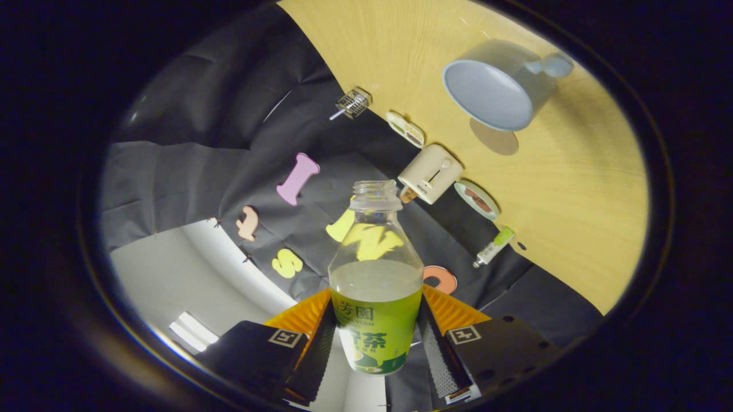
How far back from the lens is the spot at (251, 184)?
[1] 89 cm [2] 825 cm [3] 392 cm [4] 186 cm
[1]
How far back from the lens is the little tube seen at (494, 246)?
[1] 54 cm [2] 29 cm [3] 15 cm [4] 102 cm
[1]
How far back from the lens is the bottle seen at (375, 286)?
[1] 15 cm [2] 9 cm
[2]
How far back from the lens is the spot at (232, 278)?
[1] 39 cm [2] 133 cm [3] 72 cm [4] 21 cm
[2]
